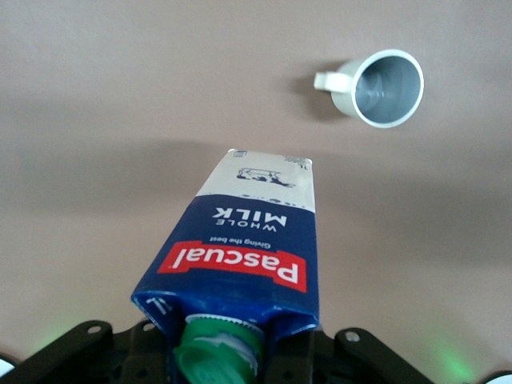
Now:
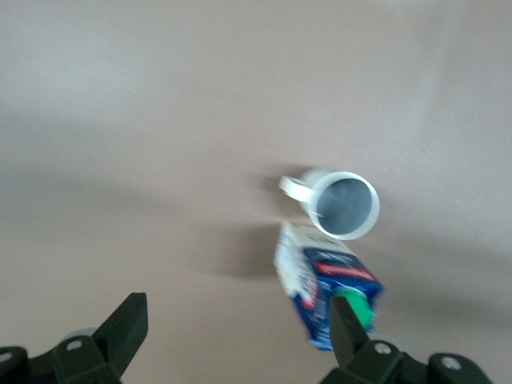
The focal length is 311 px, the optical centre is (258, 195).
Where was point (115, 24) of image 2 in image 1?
out of view
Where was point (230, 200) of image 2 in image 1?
[262, 110]
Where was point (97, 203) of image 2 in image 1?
[126, 133]
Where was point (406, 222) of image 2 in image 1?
[450, 109]
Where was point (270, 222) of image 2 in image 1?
[305, 128]
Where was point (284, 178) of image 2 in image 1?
[317, 74]
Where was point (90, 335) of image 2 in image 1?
on the gripper
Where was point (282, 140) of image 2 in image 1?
[309, 33]
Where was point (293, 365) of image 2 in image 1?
[342, 269]
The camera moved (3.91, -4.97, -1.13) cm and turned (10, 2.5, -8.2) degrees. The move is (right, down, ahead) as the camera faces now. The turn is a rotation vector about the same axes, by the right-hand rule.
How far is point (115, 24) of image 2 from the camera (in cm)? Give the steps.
Same point in image 1: out of view, so can't triangulate
Depth ≈ 40.9 cm
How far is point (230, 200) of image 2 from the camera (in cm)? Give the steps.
Same point in image 1: (262, 110)
Lens distortion: small
Corrected for the turn = (262, 110) rotated by (-10, -2.5, 8.2) degrees = (256, 166)
Shift in y = 166 − 200 = -34 px
Pixels from centre = 166 − 195 = -29 px
Depth = (focal length × move down − pixels from centre × move ahead) / shift = (311 × (-4.97) − (-29) × (-1.13)) / (-34) = (-1545.67 − 32.77) / (-34) = -1578.44 / (-34) = 46.4 cm
